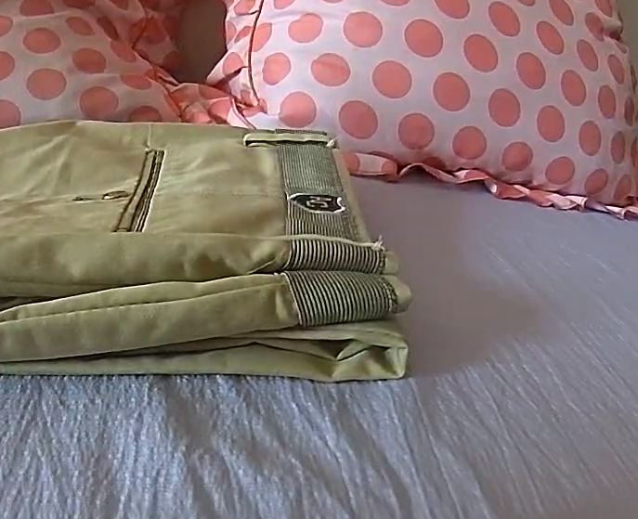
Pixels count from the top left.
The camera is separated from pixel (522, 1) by 410 millimeters.
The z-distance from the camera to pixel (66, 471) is 120 millimeters.
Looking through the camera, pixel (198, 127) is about 331 millimeters away.
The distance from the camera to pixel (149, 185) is 263 millimeters.
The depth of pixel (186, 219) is 218 millimeters.
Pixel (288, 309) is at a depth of 164 millimeters.
